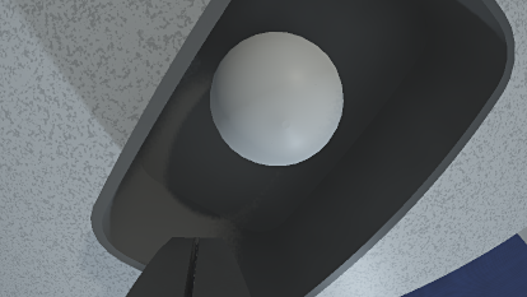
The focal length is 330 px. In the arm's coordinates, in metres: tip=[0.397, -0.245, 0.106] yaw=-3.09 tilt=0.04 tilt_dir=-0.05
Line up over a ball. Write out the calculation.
Ball: at (276, 98)
Where the gripper would land: (215, 123)
Error right in the image ~ 0.029 m
Error up in the image ~ 0.038 m
Image right, in the arm's axes = (cos(yaw), sin(yaw)) = (cos(-3.09), sin(-3.09)) = (-0.999, -0.052)
Image up, in the arm's axes = (-sin(yaw), cos(yaw)) = (0.052, -0.999)
Move = error right * image right + error up * image up = 0.029 * (-0.999, -0.052) + 0.038 * (0.052, -0.999) = (-0.027, -0.039) m
Target = tip + move = (0.397, -0.245) + (-0.027, -0.039) = (0.370, -0.284) m
Length of the move = sqrt((-0.027)**2 + (-0.039)**2) = 0.047 m
Lined up before moving (within 0.02 m)? 0.047 >= 0.02, so no
